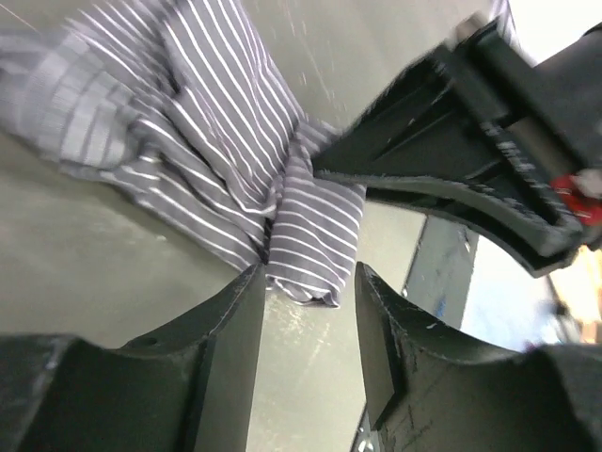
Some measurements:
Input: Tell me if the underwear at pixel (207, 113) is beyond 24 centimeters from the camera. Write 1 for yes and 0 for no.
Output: 0
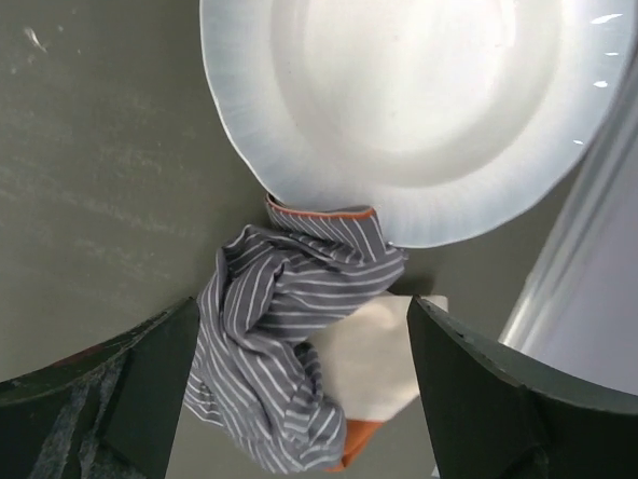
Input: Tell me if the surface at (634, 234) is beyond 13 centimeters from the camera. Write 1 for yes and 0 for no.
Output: 1
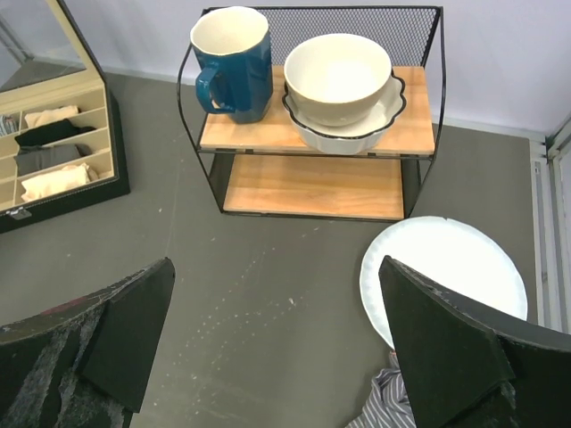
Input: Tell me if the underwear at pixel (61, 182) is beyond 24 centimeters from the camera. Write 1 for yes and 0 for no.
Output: 1
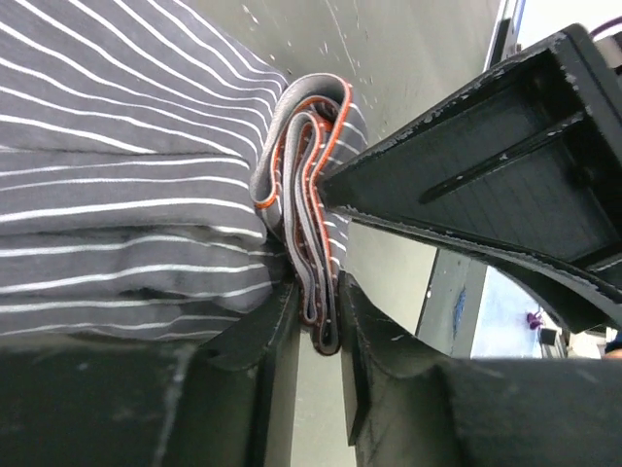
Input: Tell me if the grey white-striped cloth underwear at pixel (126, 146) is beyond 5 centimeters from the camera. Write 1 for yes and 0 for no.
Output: 1
